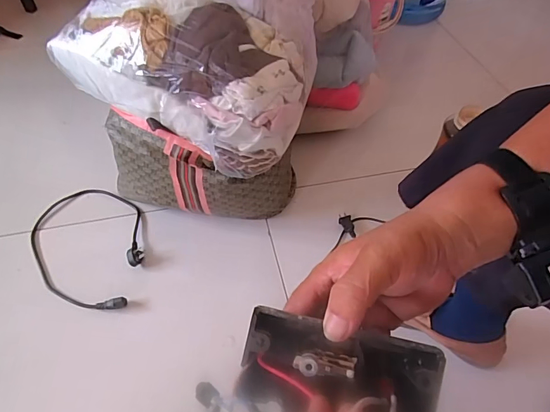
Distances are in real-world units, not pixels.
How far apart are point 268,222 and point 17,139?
2.436 ft

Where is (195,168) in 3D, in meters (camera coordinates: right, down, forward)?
(-0.136, -0.065, 0.689)

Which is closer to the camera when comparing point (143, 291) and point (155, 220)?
point (143, 291)

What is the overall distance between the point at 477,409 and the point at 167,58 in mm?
720

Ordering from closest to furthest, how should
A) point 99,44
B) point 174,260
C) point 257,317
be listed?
point 257,317, point 99,44, point 174,260

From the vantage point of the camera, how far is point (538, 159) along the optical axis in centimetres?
28.8

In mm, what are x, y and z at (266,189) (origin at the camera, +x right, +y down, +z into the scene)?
(-17, -33, 775)

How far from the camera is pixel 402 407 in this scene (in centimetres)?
25.9

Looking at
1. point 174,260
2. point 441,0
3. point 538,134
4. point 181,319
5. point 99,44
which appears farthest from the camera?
point 441,0

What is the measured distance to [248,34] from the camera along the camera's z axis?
0.598 metres

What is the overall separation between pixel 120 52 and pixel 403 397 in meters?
0.594

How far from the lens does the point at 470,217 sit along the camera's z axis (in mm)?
279

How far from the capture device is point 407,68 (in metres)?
1.361

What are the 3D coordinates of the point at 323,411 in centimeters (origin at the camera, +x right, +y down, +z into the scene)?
(2.6, 11.1, 21.7)

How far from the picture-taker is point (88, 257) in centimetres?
79.0

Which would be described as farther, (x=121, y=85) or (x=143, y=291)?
(x=143, y=291)

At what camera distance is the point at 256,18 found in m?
0.604

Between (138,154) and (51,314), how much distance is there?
33.0 centimetres

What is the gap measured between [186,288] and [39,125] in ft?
2.233

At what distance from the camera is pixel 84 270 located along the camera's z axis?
77.3 cm

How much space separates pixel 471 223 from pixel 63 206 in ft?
2.775

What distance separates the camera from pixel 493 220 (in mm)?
280
